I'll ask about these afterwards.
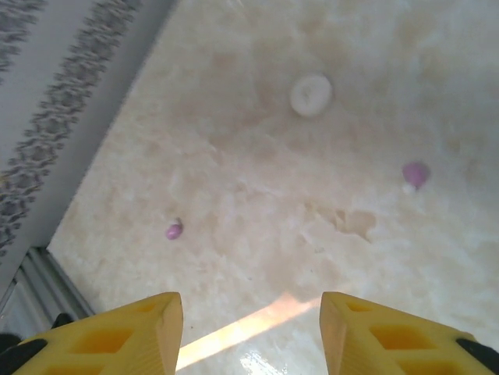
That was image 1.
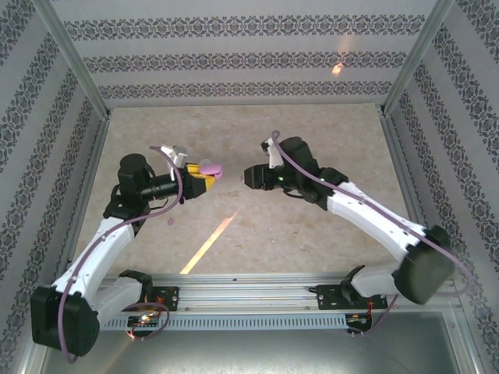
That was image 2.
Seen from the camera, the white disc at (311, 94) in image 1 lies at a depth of 34.5 cm.
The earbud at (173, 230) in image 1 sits 40.9 cm from the camera.
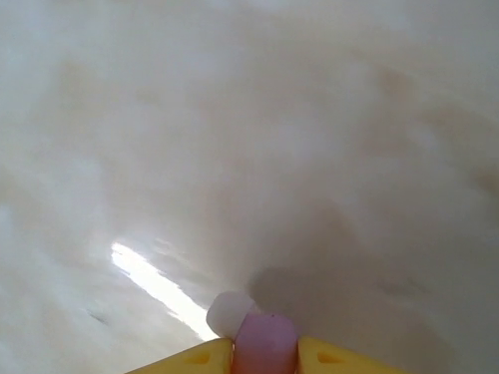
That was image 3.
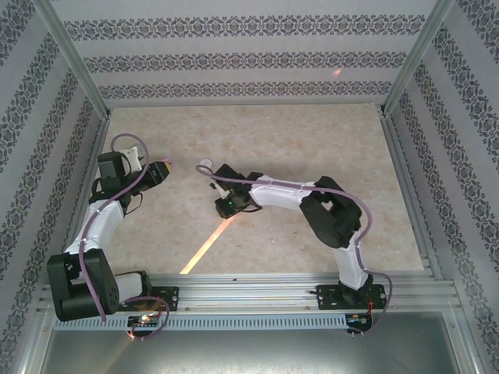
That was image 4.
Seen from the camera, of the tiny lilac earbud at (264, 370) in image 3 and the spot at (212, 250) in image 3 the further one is the spot at (212, 250) in image 3.
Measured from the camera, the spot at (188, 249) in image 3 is 10.8 cm away.
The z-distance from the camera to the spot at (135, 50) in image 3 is 10.9 cm.
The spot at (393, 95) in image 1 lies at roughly 31.5 cm from the camera.
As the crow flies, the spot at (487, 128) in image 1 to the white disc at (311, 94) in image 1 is 16.8 cm.
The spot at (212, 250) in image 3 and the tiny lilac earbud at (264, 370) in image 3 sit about 3.6 cm from each other.
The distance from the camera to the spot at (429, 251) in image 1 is 25.5 cm.
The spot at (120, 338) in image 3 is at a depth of 11.4 cm.
